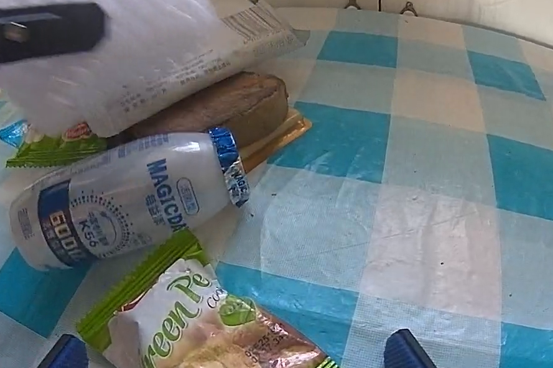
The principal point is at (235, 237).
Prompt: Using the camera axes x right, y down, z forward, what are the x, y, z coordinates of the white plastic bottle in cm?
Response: (-4.3, -1.1, 13.3)

